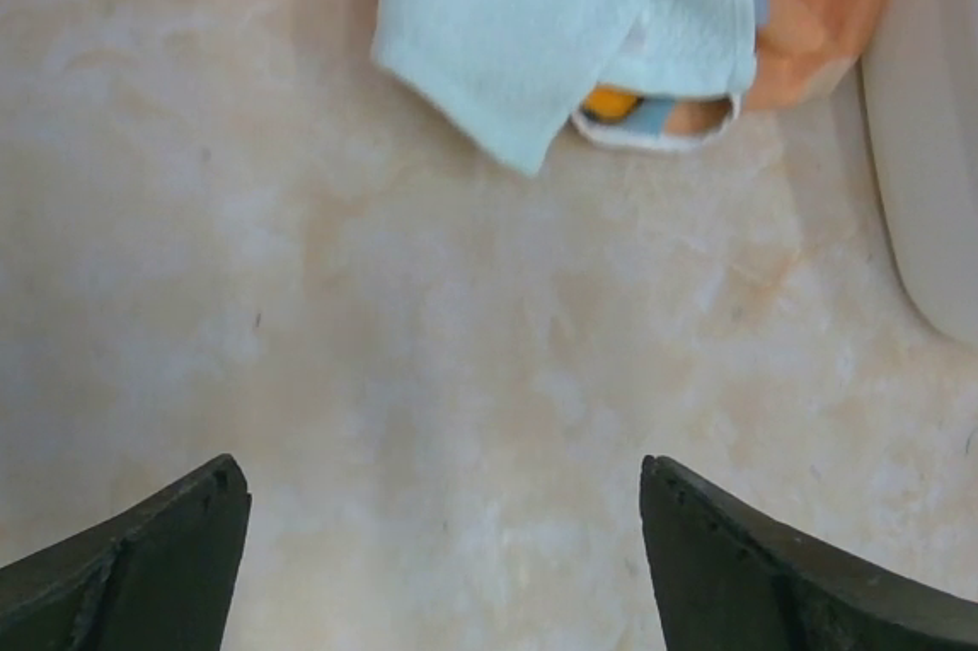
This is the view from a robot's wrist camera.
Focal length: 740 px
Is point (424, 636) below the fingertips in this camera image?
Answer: yep
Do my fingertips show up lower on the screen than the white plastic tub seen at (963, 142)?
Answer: yep
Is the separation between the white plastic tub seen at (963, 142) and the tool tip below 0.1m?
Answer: nope
